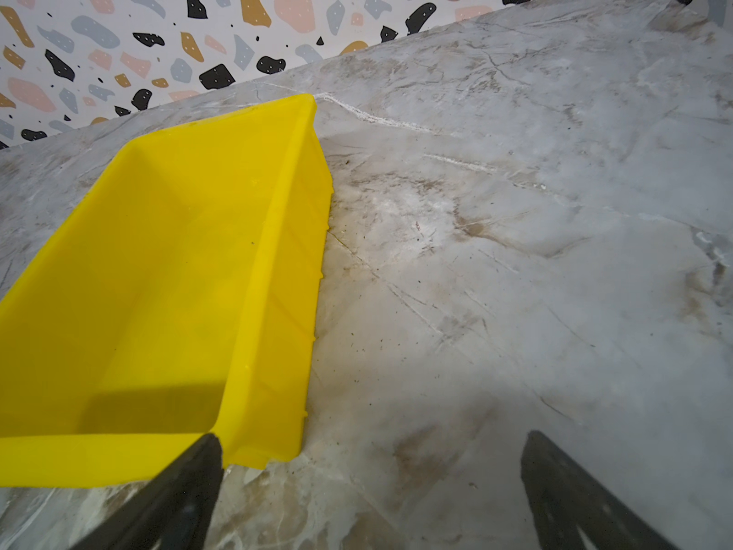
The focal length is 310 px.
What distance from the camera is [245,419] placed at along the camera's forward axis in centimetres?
11.6

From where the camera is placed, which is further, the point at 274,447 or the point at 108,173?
the point at 108,173

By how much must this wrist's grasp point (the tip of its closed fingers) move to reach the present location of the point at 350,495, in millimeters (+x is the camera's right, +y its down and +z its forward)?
(-9, 52, 59)

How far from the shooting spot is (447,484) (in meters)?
0.146

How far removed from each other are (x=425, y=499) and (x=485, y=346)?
0.259 ft

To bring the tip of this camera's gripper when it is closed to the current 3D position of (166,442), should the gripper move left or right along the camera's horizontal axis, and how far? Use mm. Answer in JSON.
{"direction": "left", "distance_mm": 76}

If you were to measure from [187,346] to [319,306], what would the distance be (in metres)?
0.099

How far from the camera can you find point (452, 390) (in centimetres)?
16.8

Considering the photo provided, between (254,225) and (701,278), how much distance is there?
311 mm

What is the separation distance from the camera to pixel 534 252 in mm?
202

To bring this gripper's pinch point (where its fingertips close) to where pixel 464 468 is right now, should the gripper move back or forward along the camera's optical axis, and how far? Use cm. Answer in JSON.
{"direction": "forward", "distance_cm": 5.3}

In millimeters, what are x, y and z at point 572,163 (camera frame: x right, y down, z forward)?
(160, -81, 236)

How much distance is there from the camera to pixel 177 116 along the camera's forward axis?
1.594 ft

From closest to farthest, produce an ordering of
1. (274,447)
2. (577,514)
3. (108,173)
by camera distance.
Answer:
(577,514) < (274,447) < (108,173)

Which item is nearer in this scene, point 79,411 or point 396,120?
point 79,411

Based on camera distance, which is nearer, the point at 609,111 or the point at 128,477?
the point at 128,477

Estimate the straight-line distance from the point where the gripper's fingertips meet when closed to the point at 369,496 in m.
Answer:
0.077

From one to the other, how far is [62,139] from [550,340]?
79.1cm

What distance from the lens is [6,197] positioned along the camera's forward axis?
46.6cm

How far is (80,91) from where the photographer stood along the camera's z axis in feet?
1.793

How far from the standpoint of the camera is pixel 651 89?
0.857 ft

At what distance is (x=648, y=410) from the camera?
0.467ft

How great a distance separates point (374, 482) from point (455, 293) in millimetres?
111

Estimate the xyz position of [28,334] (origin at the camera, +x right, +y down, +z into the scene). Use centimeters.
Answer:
(-19.9, 3.3, 18.6)

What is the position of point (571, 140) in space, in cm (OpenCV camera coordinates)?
(16.9, -10.4, 25.1)

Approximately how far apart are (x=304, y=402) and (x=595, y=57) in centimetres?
40.3

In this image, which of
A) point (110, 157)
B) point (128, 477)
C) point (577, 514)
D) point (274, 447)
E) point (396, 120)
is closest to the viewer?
point (577, 514)
